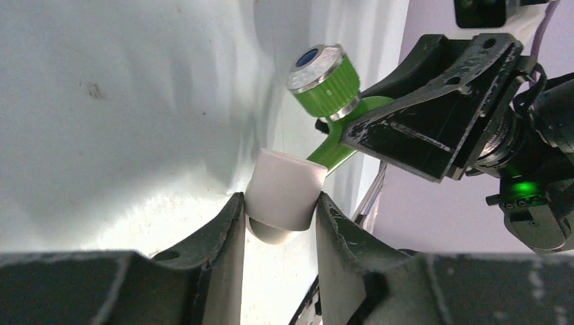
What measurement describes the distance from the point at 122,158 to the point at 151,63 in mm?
38

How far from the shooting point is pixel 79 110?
0.09 metres

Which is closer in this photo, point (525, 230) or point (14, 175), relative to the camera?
point (14, 175)

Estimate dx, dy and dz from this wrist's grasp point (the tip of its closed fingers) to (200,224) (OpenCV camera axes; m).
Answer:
(-0.046, 0.016, 0.010)

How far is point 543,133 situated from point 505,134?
42mm

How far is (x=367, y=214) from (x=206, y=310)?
0.62 m

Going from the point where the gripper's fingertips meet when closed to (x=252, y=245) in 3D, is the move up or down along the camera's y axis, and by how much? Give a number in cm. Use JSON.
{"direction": "down", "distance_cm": 4.4}

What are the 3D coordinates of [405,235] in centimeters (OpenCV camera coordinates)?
(32.3, 20.1, 80.8)

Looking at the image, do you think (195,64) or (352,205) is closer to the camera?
(195,64)

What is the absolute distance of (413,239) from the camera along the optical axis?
799mm

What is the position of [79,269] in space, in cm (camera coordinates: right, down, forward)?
(-2.4, 1.2, 3.3)

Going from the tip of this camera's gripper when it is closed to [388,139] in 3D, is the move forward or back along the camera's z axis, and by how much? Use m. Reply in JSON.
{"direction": "forward", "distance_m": 0.034}

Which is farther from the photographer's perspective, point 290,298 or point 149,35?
point 290,298

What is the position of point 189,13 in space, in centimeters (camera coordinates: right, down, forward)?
(-4.1, -6.1, 11.8)

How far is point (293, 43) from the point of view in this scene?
0.646ft

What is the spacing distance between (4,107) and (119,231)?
0.06 meters

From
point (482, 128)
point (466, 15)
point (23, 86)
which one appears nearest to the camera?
point (23, 86)

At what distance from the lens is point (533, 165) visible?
248mm

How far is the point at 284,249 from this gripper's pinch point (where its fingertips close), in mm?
146

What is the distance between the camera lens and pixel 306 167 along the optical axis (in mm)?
126

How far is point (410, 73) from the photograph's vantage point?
0.21 m

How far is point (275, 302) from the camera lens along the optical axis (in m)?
0.30

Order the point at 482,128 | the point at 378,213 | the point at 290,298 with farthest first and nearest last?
1. the point at 378,213
2. the point at 290,298
3. the point at 482,128

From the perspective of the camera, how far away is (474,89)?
18.1cm

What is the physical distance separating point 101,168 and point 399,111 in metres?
0.16

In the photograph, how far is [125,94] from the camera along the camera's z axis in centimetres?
10.4
